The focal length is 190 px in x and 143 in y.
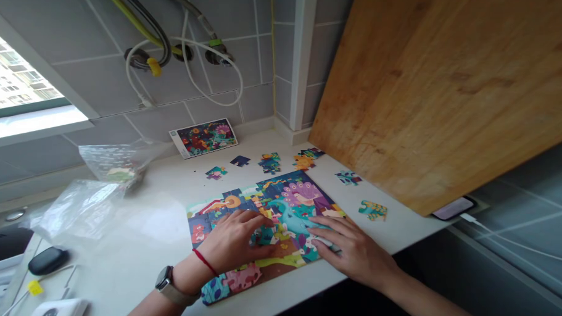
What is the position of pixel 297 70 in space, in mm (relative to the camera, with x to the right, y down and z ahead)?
(34, -260, 423)

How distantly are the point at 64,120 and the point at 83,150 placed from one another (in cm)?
13.4

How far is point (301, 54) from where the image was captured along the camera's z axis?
38.9 centimetres

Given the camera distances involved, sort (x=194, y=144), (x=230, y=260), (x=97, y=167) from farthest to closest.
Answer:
1. (x=194, y=144)
2. (x=97, y=167)
3. (x=230, y=260)

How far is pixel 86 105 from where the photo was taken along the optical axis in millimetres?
364

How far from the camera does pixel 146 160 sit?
50.2 centimetres

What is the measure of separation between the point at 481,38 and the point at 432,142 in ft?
0.594

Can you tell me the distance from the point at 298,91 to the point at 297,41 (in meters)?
0.133

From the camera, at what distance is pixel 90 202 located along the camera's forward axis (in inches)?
13.92

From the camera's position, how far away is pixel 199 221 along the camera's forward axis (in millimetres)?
408

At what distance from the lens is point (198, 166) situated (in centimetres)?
54.5

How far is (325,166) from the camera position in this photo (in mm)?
543

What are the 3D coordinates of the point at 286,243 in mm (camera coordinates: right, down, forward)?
(8, 212, 381)

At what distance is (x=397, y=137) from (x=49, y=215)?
0.717m

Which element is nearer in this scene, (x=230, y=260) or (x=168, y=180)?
(x=230, y=260)

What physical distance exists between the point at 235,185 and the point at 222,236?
0.638 feet

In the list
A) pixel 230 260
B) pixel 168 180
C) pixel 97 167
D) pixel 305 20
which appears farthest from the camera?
pixel 168 180

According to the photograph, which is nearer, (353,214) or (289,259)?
(289,259)

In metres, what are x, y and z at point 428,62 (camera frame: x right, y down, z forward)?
(0.212, -0.183, 0.302)

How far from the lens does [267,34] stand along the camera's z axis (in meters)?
0.436

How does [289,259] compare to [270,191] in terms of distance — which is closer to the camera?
[289,259]

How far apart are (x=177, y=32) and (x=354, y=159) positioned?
548 mm

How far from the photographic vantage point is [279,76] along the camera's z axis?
51.8 centimetres
